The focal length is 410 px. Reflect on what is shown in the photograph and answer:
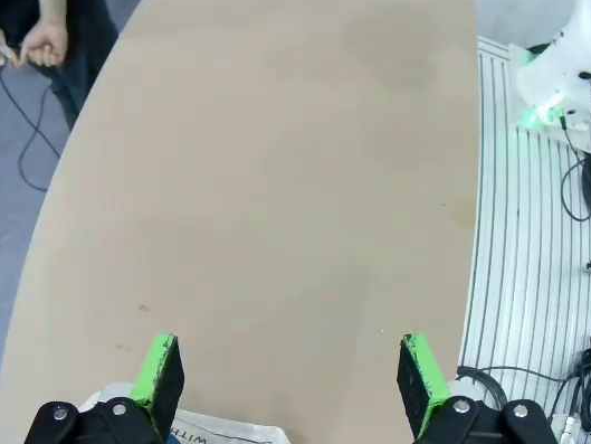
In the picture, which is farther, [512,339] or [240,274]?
[512,339]

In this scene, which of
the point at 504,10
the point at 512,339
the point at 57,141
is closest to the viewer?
the point at 512,339

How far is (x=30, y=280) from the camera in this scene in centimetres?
46.4

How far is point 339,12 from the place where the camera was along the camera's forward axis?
24.05 inches

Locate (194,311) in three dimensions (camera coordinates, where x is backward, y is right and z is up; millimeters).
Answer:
(-475, -122, -109)

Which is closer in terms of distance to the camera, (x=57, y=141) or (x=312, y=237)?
(x=312, y=237)

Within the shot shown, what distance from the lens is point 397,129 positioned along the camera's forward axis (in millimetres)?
562

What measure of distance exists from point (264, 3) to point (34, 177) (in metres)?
1.23

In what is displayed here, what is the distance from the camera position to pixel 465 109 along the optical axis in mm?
583

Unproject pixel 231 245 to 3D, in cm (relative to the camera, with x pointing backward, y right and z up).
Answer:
(-50.0, -7.9, -2.9)

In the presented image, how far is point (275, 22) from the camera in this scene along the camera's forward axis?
59.5 cm

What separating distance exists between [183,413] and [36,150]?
4.574ft

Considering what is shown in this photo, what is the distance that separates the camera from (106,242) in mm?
488

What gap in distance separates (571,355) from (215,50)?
84.1 cm

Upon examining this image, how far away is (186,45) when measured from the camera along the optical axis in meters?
0.57

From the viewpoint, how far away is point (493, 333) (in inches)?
24.62

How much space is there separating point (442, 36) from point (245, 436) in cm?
68.4

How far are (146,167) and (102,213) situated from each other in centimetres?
8.6

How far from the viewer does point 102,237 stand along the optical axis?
489mm

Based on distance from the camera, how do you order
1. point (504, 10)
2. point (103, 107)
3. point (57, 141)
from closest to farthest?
point (103, 107), point (504, 10), point (57, 141)

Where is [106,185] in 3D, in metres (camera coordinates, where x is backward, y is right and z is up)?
(-0.507, -0.256, 0.049)

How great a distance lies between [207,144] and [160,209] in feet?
0.35
